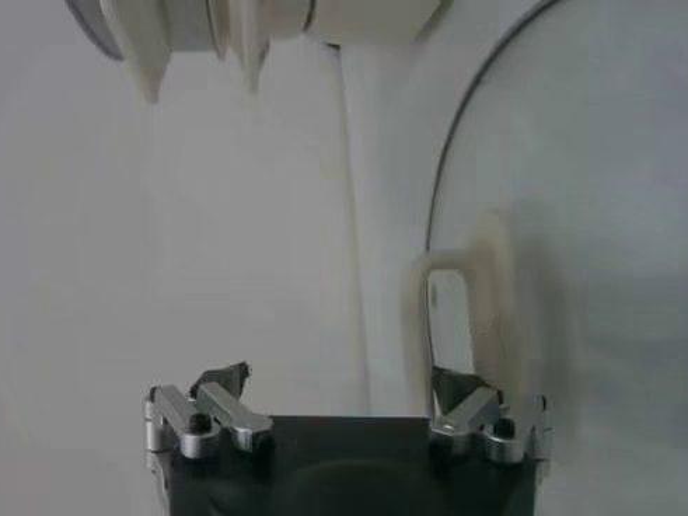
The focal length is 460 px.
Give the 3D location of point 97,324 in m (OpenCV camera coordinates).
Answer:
(-0.294, 0.079, 0.533)

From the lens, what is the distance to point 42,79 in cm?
54.3

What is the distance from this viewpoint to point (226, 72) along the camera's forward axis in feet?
1.901

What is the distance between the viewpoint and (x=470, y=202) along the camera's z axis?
28.5cm

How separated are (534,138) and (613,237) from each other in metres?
0.064

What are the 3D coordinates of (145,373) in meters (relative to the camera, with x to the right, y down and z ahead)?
(-0.238, 0.138, 0.537)

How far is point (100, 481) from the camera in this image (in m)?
0.520

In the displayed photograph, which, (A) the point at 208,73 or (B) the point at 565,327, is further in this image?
(A) the point at 208,73

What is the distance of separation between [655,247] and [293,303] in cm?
44.2

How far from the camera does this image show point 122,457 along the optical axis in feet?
1.726

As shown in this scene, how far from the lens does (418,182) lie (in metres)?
0.363

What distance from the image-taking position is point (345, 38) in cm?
31.3

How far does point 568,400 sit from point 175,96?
0.543m

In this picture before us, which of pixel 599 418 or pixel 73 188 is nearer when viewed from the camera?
pixel 599 418

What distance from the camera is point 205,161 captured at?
56.7 cm

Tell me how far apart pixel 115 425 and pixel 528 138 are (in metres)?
0.534

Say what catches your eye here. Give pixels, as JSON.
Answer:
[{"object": "handle", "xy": [458, 316]}]
